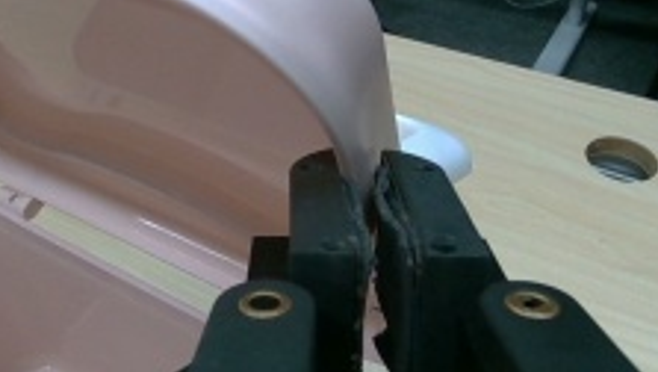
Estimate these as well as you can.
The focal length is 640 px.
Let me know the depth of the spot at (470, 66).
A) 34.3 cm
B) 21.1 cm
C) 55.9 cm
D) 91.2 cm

C

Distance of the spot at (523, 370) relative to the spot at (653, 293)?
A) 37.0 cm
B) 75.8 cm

A

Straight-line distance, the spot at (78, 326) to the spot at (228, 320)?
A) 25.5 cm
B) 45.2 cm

A

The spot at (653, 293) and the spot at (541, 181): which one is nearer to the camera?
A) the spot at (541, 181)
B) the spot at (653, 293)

B

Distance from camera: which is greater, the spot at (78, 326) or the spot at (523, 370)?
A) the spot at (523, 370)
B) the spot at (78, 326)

B

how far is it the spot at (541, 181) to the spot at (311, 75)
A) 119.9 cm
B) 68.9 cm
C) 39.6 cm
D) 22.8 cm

C

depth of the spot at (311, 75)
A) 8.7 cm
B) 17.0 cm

A

